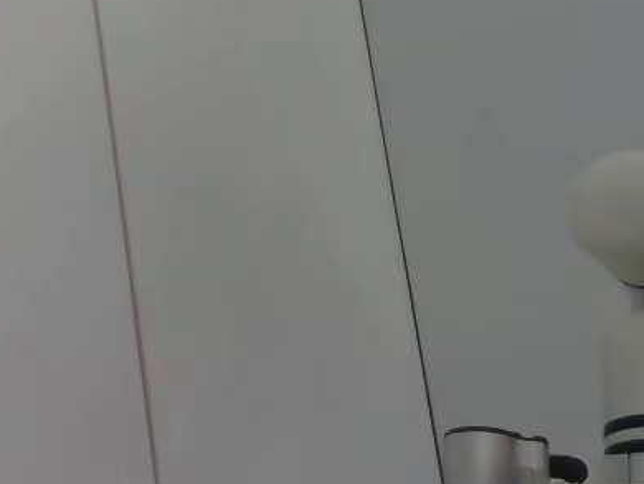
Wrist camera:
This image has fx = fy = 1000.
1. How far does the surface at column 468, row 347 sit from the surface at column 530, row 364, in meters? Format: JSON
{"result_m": 0.06}
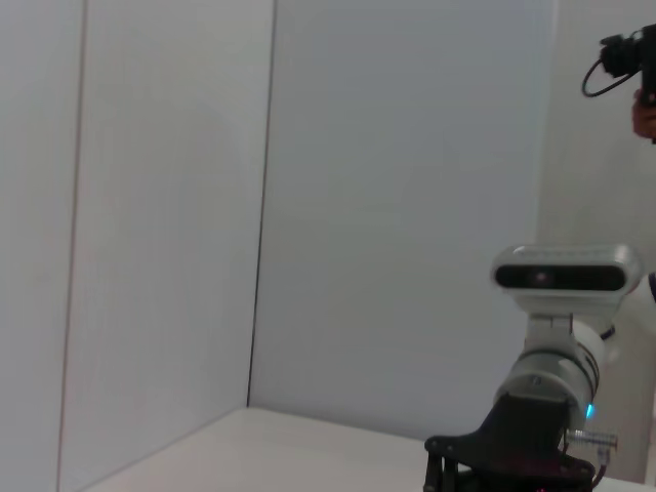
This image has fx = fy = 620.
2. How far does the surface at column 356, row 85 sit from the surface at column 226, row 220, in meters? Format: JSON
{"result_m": 0.28}
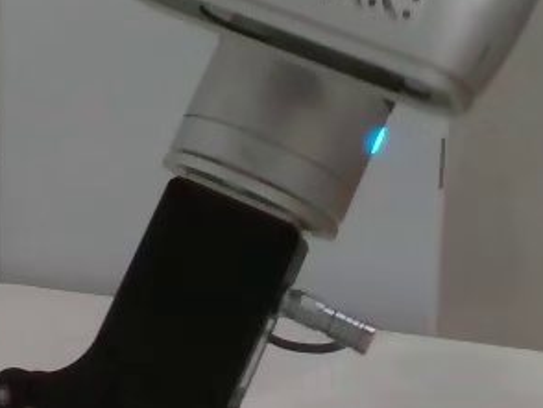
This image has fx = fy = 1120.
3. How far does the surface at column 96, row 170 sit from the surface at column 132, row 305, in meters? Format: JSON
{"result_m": 0.67}
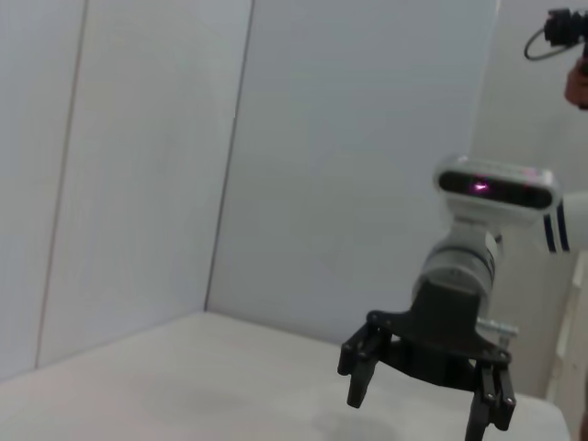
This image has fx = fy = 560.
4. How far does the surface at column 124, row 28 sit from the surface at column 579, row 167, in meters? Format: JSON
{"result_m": 1.53}
